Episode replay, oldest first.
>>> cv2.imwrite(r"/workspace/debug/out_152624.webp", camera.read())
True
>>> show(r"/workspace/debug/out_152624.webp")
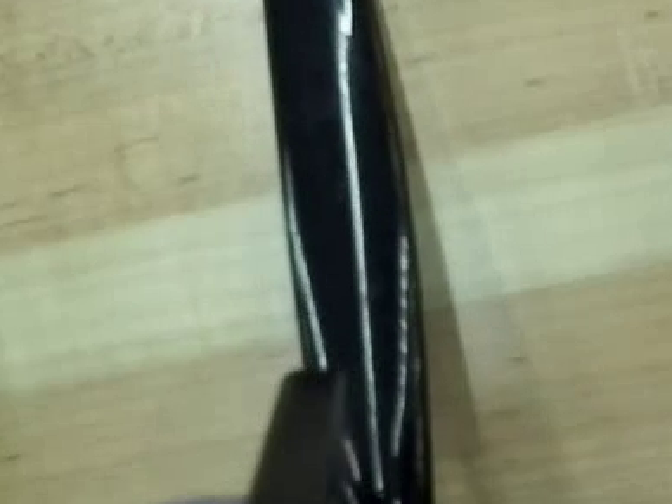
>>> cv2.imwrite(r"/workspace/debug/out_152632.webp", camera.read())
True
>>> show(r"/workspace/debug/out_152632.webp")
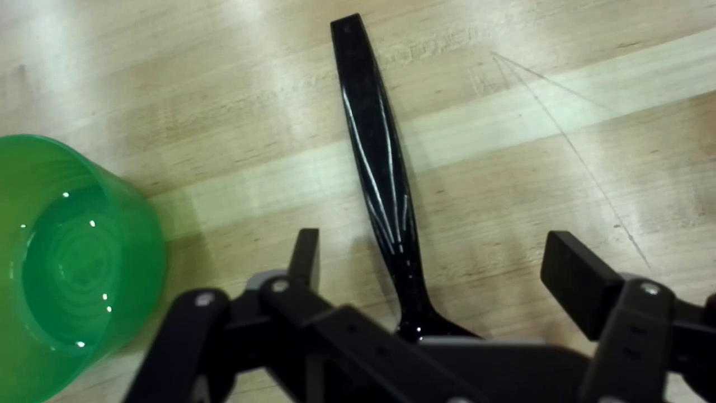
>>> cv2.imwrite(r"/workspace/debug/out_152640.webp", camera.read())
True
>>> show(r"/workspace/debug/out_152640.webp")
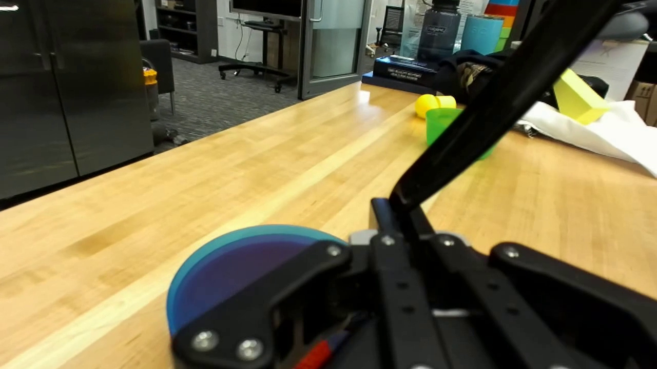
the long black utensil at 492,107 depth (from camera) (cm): 10.7
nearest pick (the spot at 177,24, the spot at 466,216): spot at 466,216
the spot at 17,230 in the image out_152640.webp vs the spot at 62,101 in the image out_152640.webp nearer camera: spot at 17,230 in the image out_152640.webp
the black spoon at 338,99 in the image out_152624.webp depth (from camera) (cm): 22.2
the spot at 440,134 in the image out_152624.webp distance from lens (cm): 22.7
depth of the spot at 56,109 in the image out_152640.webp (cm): 206.9
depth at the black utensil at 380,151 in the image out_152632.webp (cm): 18.4
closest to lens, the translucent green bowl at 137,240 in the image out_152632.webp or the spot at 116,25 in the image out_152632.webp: translucent green bowl at 137,240 in the image out_152632.webp
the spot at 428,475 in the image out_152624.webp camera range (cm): 20.3
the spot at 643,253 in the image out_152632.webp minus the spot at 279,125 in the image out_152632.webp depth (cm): -4.0
